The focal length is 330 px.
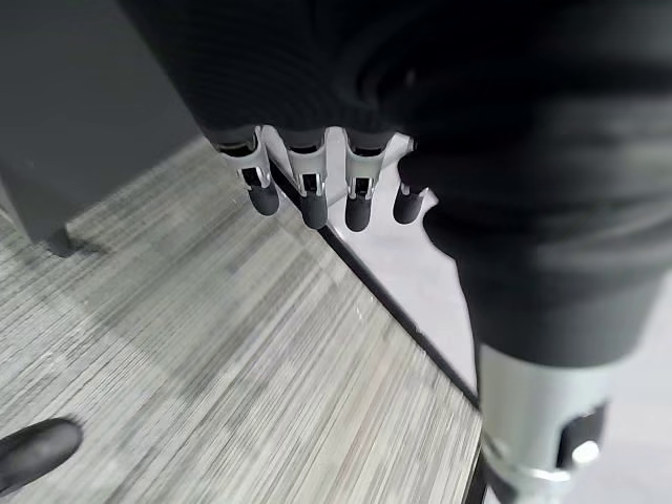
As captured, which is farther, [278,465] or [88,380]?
[278,465]

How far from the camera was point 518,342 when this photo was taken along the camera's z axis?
59 mm

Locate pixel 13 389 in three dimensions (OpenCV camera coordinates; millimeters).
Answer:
(-454, 163, 448)

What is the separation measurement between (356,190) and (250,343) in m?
0.562

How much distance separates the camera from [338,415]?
0.754 meters

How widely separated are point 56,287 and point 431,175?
626 millimetres

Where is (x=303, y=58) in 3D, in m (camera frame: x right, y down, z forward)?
(-0.007, -0.040, 0.061)

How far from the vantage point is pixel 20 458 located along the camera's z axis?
0.431 meters

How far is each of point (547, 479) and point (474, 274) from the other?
0.073 m

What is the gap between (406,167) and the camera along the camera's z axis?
0.071m

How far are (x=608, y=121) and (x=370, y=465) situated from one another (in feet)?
2.891

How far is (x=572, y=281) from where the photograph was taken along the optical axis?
0.052 meters

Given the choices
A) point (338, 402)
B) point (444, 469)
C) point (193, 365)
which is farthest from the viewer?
point (444, 469)

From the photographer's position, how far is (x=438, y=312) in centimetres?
83.9

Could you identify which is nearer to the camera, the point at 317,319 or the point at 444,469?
the point at 317,319

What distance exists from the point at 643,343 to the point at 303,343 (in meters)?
0.661

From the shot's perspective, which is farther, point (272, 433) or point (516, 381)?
point (272, 433)

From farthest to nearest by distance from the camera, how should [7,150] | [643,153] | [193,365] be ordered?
[193,365] > [7,150] > [643,153]

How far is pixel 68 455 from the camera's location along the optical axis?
1.533ft

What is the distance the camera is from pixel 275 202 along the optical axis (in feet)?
0.558

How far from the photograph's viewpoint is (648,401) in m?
0.695

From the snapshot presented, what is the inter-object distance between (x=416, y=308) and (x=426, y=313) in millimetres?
30

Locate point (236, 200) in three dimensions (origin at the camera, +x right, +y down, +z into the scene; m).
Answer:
(-0.226, -0.151, 0.702)
